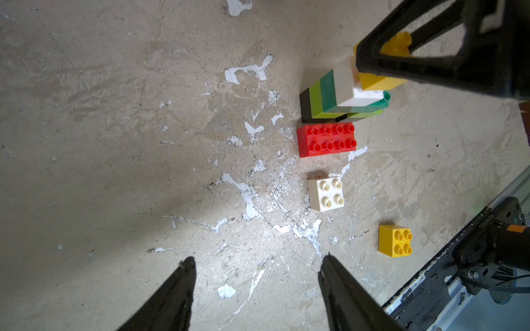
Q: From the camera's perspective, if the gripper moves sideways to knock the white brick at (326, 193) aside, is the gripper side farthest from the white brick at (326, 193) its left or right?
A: Left
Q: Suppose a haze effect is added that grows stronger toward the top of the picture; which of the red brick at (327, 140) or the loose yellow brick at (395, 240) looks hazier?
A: The red brick
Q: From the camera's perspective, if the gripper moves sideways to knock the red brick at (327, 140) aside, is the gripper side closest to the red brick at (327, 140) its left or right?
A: Right
